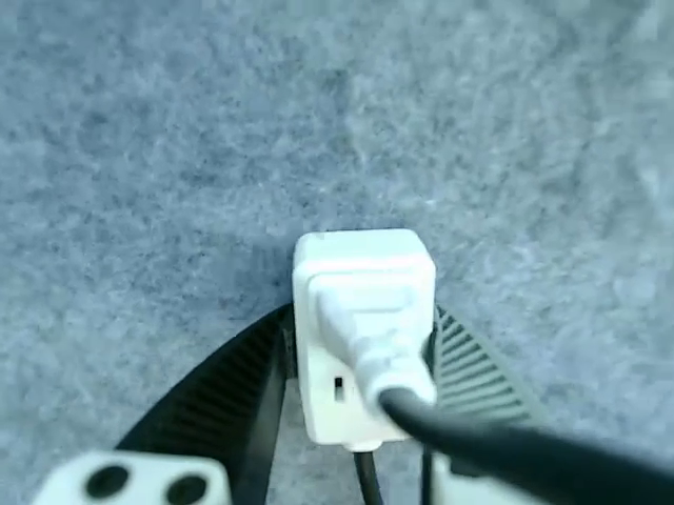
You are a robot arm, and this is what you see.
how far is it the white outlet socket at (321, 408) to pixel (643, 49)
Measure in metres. 0.107 m
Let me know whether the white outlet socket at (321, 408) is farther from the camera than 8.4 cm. yep
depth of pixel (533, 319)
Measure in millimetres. 126 mm
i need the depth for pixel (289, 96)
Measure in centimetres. 10.3 cm
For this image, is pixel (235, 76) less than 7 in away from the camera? yep
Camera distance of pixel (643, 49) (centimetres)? 10.2 cm
